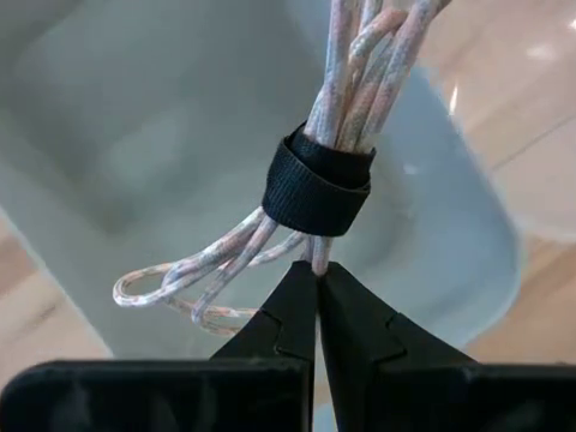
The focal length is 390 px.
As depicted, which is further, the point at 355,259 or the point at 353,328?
the point at 355,259

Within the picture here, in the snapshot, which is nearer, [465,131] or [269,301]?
[269,301]

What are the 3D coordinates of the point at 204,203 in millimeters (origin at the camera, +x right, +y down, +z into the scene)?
(-41, -6, 192)

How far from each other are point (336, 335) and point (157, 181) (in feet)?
0.47

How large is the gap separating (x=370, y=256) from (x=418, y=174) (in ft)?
0.16

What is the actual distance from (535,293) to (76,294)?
228 mm

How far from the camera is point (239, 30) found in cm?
18.4

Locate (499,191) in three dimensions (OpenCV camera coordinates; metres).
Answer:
(0.112, -0.013, 0.208)

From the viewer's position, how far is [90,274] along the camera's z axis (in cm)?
16.0

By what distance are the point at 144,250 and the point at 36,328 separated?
0.07 meters

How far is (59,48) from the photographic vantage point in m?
0.17

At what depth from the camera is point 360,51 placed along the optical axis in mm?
83

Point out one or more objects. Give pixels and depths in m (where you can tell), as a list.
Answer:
- bundled pale cable [342, 133]
- black strap [318, 184]: 0.085 m

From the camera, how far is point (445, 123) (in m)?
0.20

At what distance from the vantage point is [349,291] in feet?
0.28

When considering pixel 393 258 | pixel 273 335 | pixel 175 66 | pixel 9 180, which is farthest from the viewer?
pixel 393 258

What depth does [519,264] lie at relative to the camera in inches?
8.36

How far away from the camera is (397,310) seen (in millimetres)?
209
